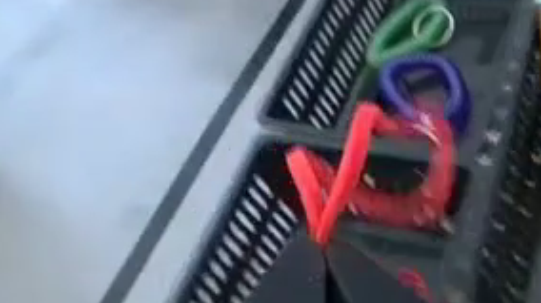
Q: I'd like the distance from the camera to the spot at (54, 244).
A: 1.87 meters
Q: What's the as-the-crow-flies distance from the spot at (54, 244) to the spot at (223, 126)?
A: 0.63 meters
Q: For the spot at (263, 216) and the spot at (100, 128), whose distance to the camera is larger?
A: The spot at (100, 128)
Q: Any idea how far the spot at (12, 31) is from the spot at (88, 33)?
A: 0.54 meters
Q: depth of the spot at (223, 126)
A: 1.86 meters
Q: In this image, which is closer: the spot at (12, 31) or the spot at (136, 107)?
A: The spot at (136, 107)
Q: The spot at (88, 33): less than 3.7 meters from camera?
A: Yep
